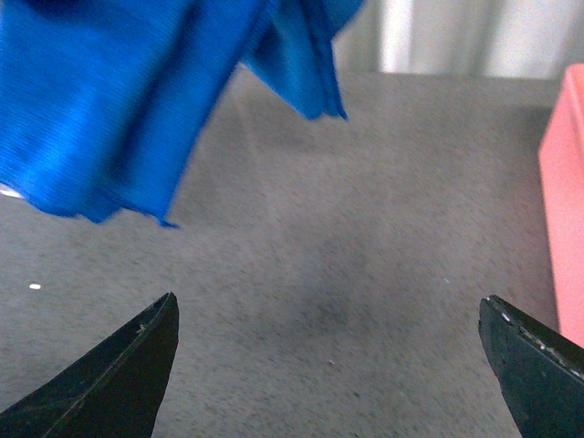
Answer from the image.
(1) Is 0.26 metres more than the distance from the fingertips to the pink bin seen at column 562, row 145? Return a boolean.
Solution: false
